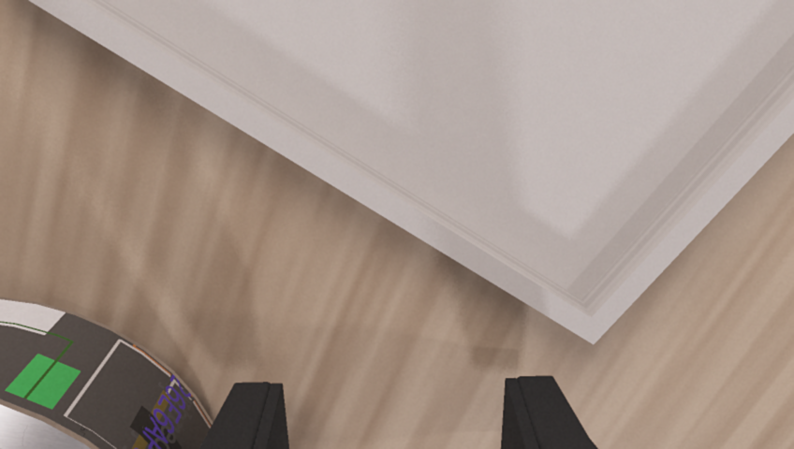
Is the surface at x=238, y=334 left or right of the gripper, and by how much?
Left by 3.3 centimeters

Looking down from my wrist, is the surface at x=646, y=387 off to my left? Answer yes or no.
No

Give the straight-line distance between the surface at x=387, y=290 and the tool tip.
2.7 centimeters

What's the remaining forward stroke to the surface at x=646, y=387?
0.9 centimeters

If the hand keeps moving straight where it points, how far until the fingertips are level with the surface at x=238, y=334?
1.0 centimeters

